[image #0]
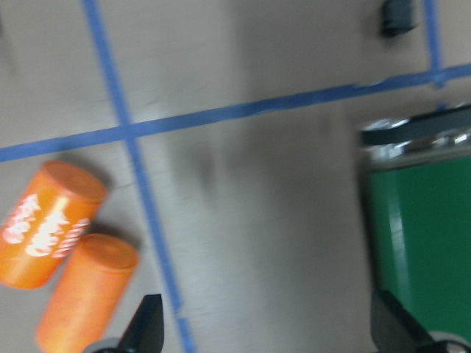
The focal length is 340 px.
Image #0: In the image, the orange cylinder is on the left.
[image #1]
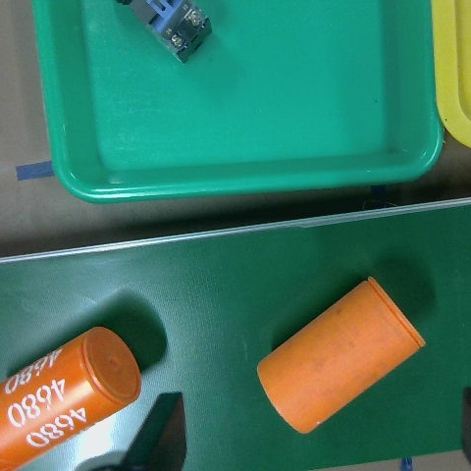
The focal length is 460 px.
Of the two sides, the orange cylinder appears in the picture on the left.
